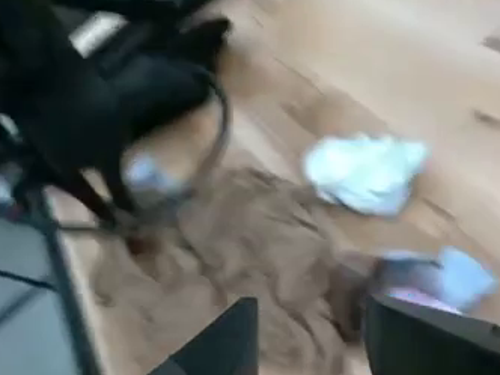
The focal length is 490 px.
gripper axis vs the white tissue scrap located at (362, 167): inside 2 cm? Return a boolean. False
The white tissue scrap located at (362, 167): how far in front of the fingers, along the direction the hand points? 21.5 cm ahead.
